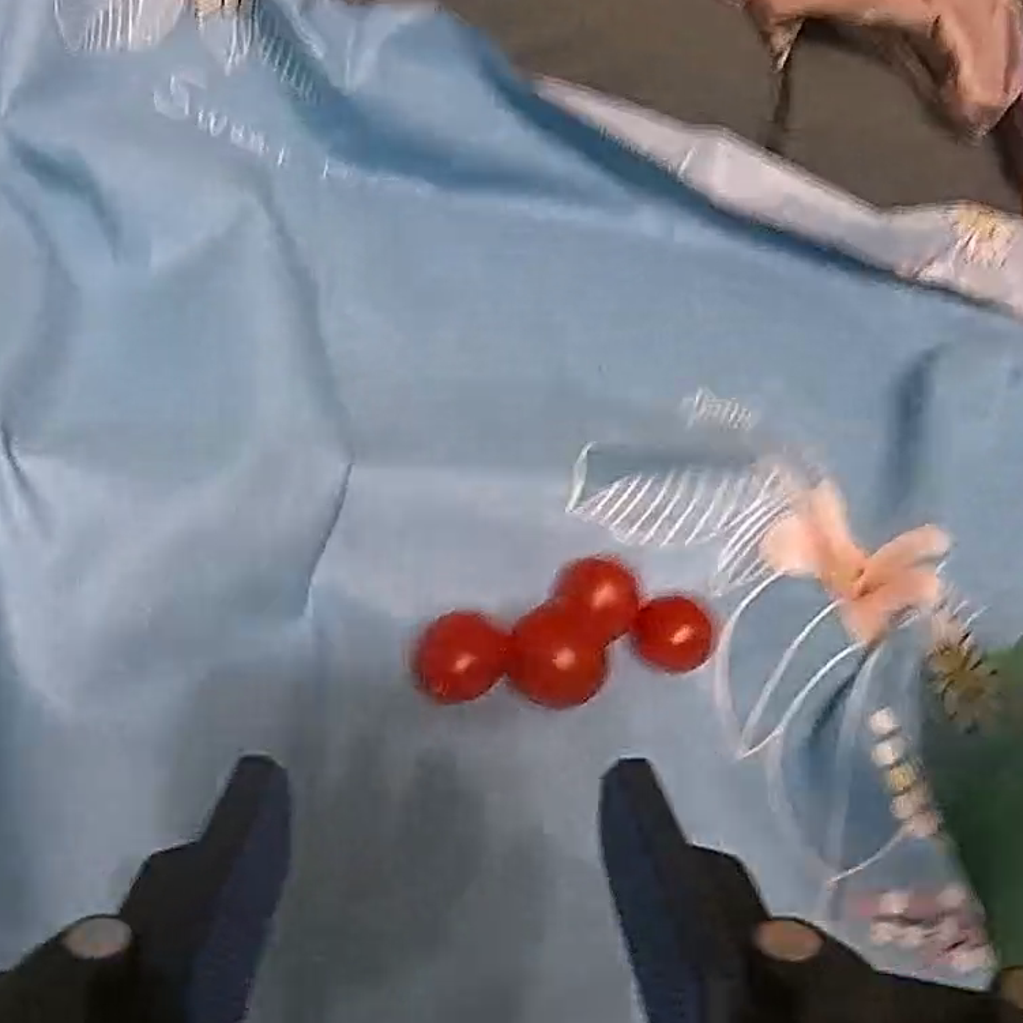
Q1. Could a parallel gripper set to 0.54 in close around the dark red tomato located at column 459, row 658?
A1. no

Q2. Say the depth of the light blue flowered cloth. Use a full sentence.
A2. The camera sees the light blue flowered cloth at a depth of 11.5 in.

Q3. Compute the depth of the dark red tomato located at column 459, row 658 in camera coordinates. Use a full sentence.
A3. In camera coordinates, the dark red tomato located at column 459, row 658 has a depth of 9.3 in.

